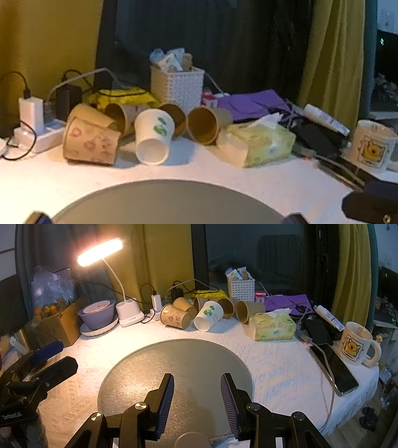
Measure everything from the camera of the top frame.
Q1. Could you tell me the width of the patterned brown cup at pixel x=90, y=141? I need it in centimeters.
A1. I'd say 6.1 centimeters.

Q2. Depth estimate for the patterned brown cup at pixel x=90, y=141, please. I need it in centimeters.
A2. Roughly 43.6 centimeters.

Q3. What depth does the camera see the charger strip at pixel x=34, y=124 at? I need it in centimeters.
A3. Roughly 48.1 centimeters.

